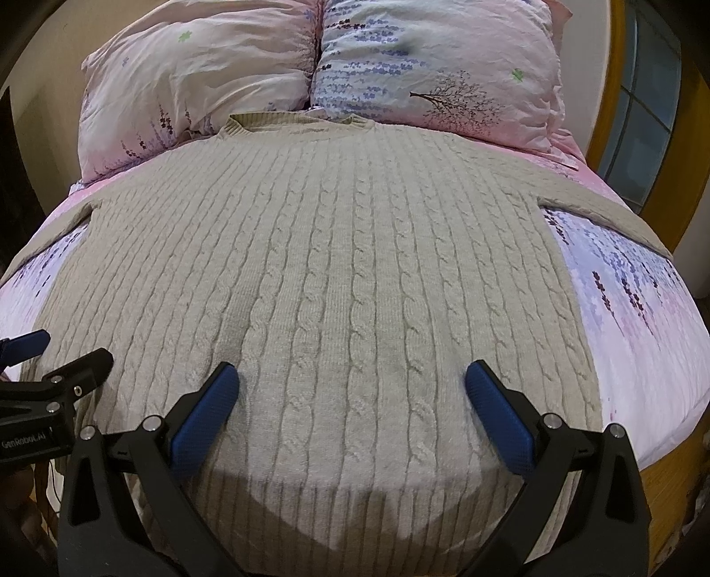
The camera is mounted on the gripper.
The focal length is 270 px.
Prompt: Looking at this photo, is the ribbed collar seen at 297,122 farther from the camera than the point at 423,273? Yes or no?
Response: Yes.

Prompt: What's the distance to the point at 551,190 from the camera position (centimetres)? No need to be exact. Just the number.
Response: 23

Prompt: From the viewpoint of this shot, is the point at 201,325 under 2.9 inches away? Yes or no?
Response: No.

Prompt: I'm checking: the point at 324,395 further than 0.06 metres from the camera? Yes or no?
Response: Yes.

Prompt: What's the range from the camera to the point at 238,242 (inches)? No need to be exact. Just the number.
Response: 7

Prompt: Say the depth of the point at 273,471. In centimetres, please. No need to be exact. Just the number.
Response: 8

